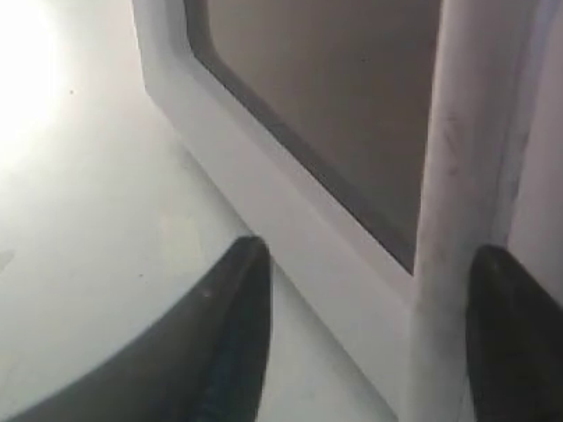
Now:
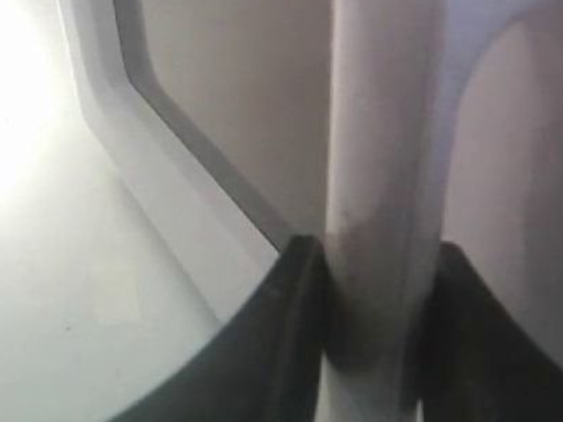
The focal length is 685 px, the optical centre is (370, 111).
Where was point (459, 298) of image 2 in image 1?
moved
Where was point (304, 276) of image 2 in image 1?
on the gripper
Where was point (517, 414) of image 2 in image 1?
on the gripper
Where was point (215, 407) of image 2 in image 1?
on the gripper
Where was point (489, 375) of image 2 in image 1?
on the gripper
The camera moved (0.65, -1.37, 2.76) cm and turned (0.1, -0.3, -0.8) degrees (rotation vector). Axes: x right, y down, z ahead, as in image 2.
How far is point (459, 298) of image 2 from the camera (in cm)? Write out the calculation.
Same point in image 1: it moved, so can't triangulate
Estimated depth ≈ 9.1 cm
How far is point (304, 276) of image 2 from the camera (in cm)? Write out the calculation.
Same point in image 1: it moves with the camera, so can't triangulate
Estimated depth ≈ 9.7 cm
